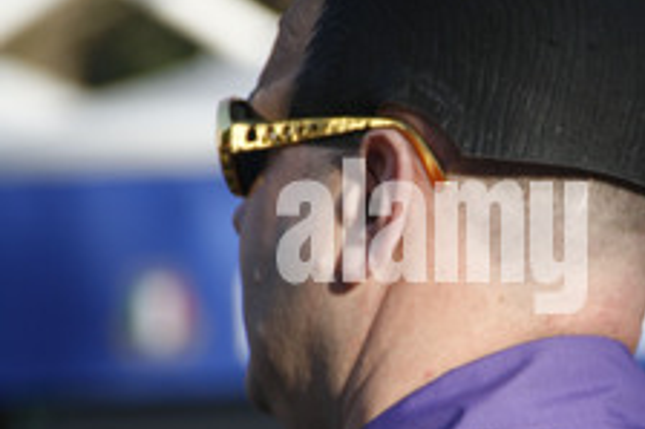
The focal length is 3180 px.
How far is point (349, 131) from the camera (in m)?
1.66
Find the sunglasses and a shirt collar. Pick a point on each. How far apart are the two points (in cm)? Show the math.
Sunglasses: pixel (272, 136), depth ≈ 173.7 cm
Shirt collar: pixel (508, 413), depth ≈ 160.0 cm
Gap in the image plane ≈ 19.2 cm
Depth gap = 173.7 - 160.0 = 13.7 cm
Total distance = √(gap in the image plane² + depth gap²) = √(19.2² + 13.7²) = 23.6 cm
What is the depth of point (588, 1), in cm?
164.4
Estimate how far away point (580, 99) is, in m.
1.64
